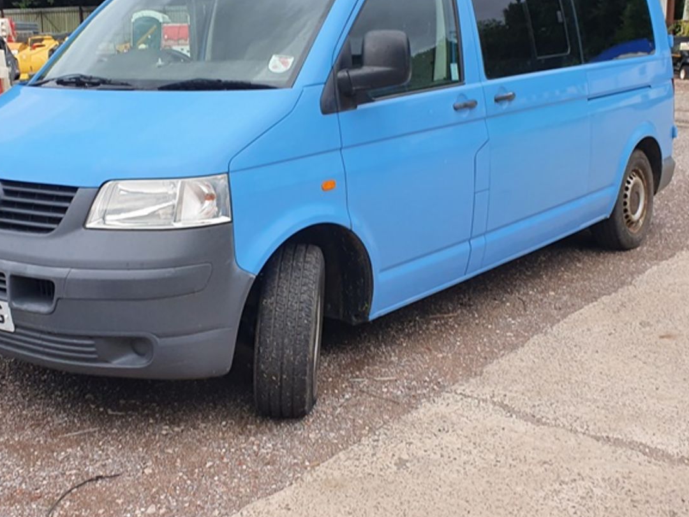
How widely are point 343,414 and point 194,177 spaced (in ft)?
4.16

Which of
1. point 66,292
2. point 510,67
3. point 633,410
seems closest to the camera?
point 66,292

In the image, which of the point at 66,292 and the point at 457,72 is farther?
the point at 457,72

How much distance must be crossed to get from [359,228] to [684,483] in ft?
5.12

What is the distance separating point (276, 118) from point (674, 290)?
3169 mm

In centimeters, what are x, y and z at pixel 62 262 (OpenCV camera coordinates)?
(-103, 2, 323)

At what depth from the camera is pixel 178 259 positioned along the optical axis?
3.24m

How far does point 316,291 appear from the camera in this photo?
3701mm

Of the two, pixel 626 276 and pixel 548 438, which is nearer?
pixel 548 438

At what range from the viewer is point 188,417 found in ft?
12.6

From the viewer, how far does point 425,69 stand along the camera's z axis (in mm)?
4258

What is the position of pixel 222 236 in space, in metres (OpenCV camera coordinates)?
(-0.45, -0.08, 3.31)

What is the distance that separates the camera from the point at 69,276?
3.22 metres

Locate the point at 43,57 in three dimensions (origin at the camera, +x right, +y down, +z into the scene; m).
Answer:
(-6.98, -4.65, 20.01)

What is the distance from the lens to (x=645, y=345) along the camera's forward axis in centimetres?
467

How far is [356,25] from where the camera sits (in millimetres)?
3892

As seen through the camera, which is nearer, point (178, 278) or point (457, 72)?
point (178, 278)

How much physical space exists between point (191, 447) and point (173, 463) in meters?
0.14

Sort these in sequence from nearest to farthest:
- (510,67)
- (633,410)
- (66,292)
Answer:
(66,292) → (633,410) → (510,67)

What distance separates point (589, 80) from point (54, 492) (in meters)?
3.95

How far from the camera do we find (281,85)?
11.9 feet

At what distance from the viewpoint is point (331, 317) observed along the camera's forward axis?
4262 millimetres

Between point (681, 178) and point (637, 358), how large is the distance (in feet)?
17.6
